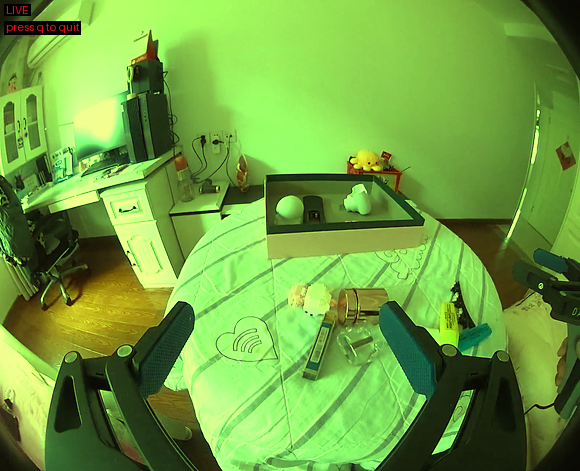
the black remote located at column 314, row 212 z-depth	43.9 centimetres
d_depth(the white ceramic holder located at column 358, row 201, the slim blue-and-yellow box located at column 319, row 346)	23.5 centimetres
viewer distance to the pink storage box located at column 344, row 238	34.5 centimetres
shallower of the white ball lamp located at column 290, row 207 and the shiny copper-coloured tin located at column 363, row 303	the shiny copper-coloured tin
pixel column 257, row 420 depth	15.4 centimetres
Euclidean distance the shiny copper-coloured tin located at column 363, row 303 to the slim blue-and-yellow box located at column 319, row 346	6.6 centimetres
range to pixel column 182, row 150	127.2 centimetres
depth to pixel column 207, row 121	120.4 centimetres
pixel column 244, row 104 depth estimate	117.2 centimetres
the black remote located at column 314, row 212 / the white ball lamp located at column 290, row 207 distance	8.7 centimetres
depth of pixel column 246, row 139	130.3 centimetres
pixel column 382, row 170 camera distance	133.2 centimetres
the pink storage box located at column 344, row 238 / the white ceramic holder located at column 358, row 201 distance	13.6 centimetres
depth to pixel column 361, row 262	34.3 centimetres
